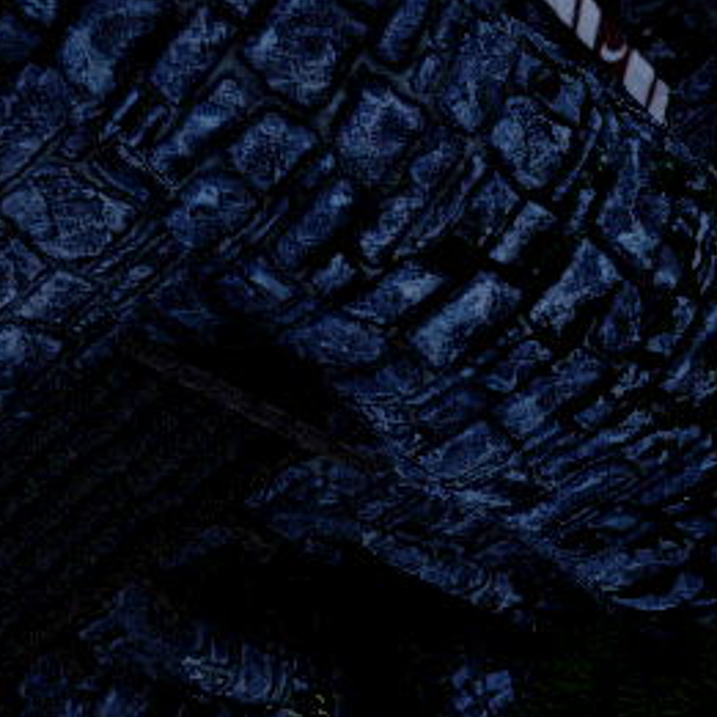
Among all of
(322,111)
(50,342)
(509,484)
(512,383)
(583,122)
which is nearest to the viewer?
(322,111)

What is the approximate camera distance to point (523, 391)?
6.99m

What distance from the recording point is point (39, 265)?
22.0 feet

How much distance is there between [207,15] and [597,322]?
11.8 ft

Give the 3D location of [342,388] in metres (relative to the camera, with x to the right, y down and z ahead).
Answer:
(-0.12, 0.20, 7.60)

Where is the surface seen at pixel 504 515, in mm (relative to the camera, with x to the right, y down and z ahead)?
(1383, 1391, 8447)

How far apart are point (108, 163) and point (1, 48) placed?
1.03 meters

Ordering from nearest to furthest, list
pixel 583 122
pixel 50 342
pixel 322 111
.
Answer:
pixel 322 111
pixel 583 122
pixel 50 342

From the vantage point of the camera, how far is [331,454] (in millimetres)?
6720

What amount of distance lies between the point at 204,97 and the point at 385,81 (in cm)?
120

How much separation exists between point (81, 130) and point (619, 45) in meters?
5.17

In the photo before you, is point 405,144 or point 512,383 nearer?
point 405,144

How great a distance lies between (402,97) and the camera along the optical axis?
574 cm

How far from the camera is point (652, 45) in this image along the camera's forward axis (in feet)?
29.9

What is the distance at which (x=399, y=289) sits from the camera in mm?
6335

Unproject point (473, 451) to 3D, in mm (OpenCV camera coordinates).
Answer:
(990, 730, 7541)

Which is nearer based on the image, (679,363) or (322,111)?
(322,111)

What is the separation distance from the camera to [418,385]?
7.10 m

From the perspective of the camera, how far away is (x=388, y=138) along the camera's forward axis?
228 inches

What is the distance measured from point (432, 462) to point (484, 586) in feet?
10.2

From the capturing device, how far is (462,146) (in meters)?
5.94

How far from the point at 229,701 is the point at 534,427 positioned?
21.8ft

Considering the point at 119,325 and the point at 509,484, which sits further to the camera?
the point at 509,484
